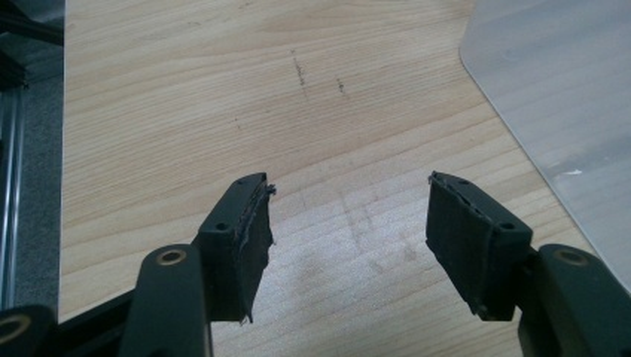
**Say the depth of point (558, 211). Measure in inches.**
~5.9 inches

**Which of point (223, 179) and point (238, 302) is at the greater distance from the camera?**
point (223, 179)

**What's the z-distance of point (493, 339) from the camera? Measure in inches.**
~5.2 inches

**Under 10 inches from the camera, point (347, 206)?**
yes

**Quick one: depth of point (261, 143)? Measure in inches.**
~7.1 inches

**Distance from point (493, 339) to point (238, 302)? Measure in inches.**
~4.5 inches

